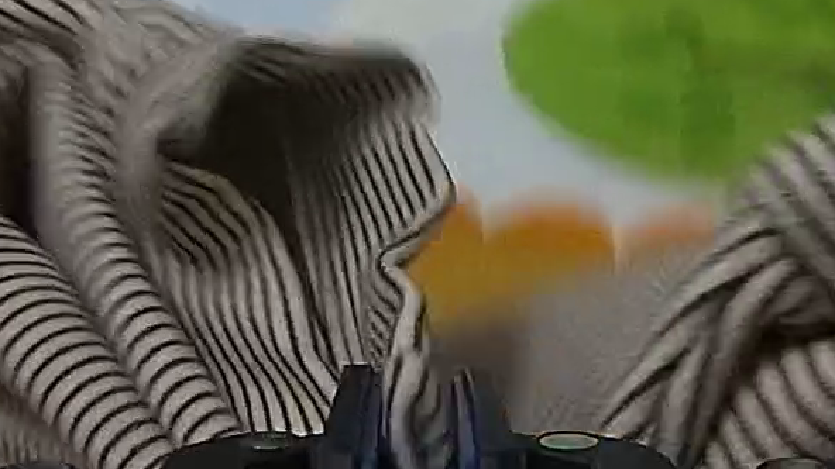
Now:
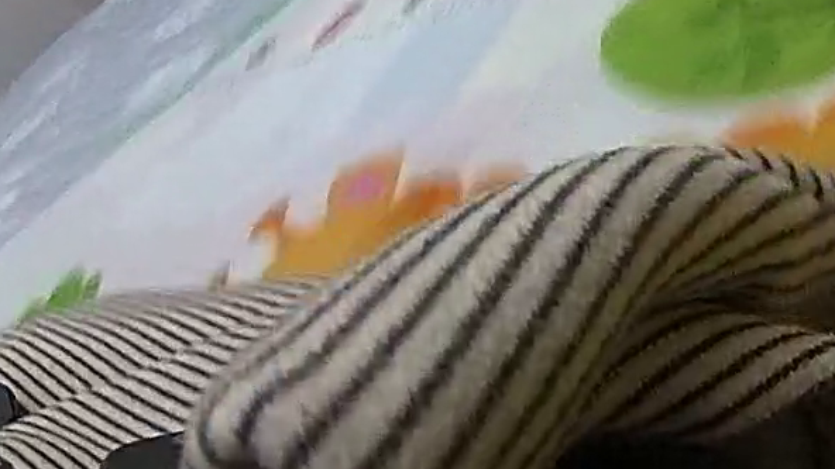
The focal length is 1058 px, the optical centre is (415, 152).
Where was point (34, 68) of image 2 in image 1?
out of view
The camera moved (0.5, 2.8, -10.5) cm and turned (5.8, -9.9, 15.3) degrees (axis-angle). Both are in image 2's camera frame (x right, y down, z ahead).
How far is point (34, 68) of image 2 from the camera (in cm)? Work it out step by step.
Same point in image 1: out of view, so can't triangulate
Depth ≈ 180.4 cm
